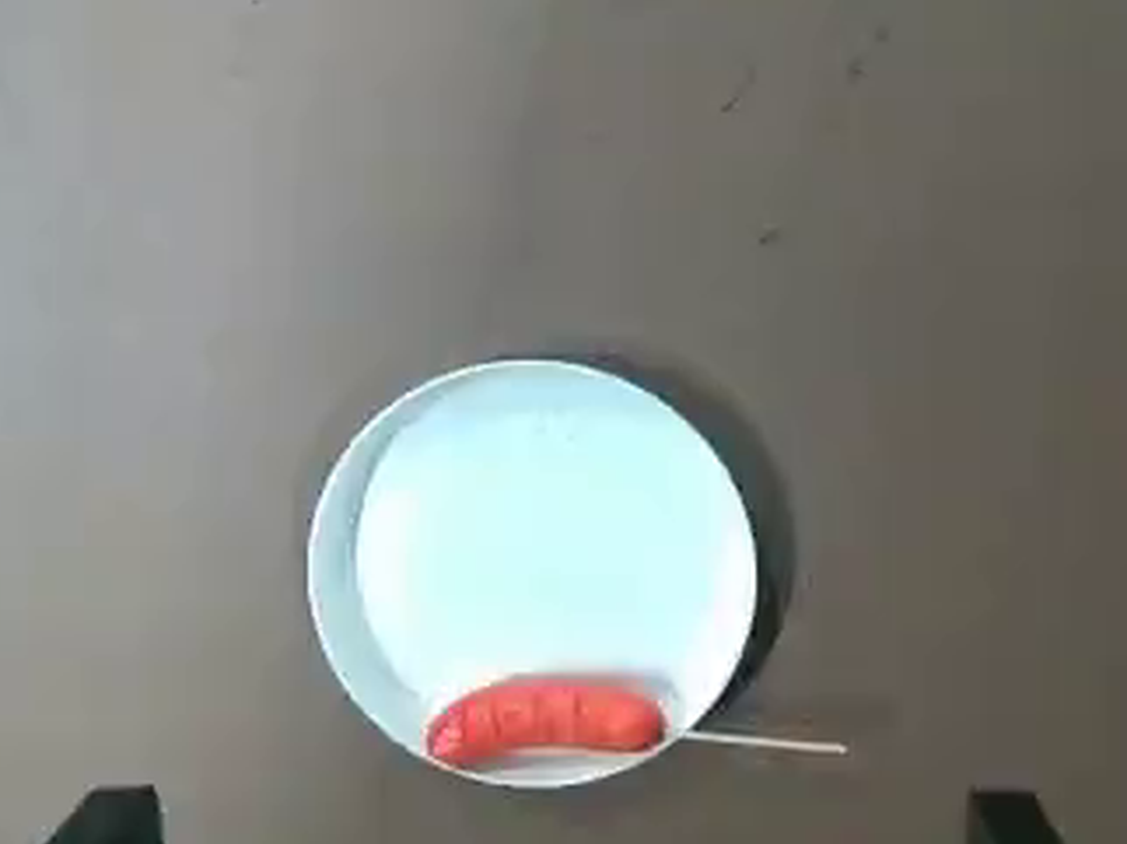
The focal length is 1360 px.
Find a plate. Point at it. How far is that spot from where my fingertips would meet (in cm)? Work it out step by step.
Where the fingertips would meet: pixel (574, 803), depth ≈ 15.6 cm
Plate: pixel (523, 516), depth ≈ 56.6 cm
Forward = object depth - fingertip depth = 56.6 - 15.6 = 41.0 cm
Right of the fingertips ≈ -4.4 cm
Down from the fingertips ≈ 2.4 cm
Straight-line distance = sqrt(forward^2 + right^2 + down^2) = sqrt(41.0^2 + (-4.4)^2 + 2.4^2) = 41.3 cm
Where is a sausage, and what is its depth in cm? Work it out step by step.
Location: (593, 716)
Edge pixels: (433, 726), (660, 707)
Span in the image = sqrt((660 - 433)^2 + (726 - 707)^2) = 228 px
Physical span ≈ 9.4 cm
Distance = focal length * physical span / span in the image = 1360 * 9.4 / 228 = 56.1 cm
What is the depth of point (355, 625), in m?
0.57
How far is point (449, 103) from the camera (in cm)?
54.1
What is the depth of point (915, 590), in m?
0.57
